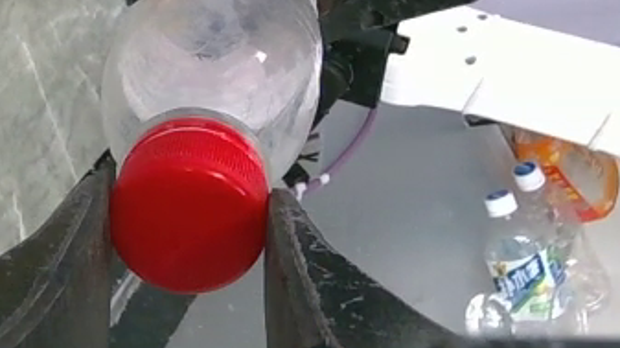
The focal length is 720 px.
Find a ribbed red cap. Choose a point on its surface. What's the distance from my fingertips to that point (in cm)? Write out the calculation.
Where the fingertips would meet: at (197, 197), depth ~ 14.9 cm
Ribbed red cap: at (188, 190), depth ~ 13.3 cm
Forward = object depth - fingertip depth = 13.3 - 14.9 = -1.6 cm
Right of the fingertips ~ -0.1 cm
Down from the fingertips ~ -0.3 cm
Total distance = sqrt(forward**2 + right**2 + down**2) = sqrt((-1.6)**2 + (-0.1)**2 + (-0.3)**2) = 1.6 cm
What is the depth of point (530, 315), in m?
0.736
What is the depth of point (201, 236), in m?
0.137
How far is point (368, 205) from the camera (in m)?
0.645
